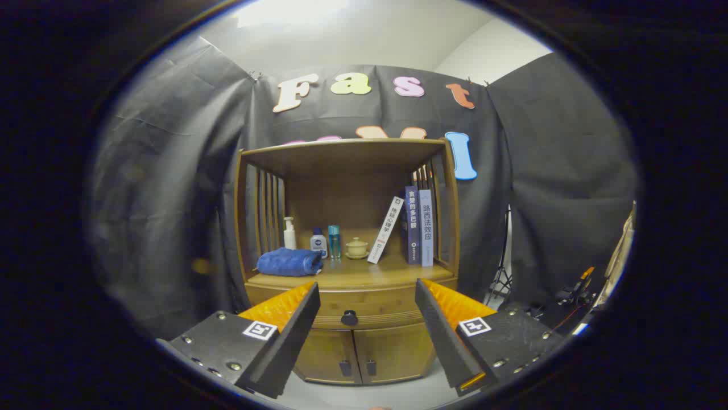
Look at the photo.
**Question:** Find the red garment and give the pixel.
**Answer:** Not in view.

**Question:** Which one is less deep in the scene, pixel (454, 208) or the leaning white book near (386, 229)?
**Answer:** Pixel (454, 208).

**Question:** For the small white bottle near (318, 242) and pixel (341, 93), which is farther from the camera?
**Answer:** Pixel (341, 93).

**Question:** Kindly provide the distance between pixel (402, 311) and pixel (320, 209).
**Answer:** 531 millimeters.

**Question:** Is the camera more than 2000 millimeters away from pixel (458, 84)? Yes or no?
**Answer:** No.

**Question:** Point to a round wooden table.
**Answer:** Can't see any round wooden table.

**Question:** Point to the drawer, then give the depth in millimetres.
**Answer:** (364, 307), 378 millimeters

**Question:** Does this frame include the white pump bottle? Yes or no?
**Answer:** Yes.

